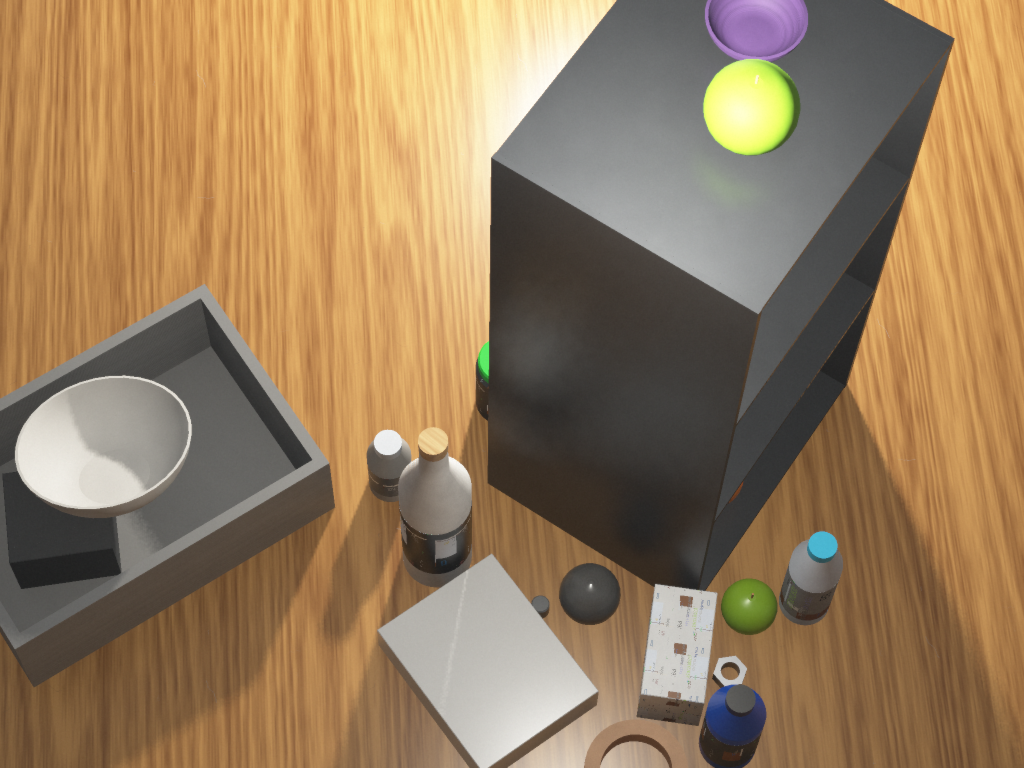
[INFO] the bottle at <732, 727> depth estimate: 8.2 ft.
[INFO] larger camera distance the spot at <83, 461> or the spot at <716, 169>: The spot at <83, 461>.
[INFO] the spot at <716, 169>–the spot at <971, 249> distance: 2.8 ft.
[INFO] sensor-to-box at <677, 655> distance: 8.4 ft.
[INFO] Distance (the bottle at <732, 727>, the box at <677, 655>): 0.4 ft.
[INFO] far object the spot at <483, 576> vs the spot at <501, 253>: The spot at <483, 576>.
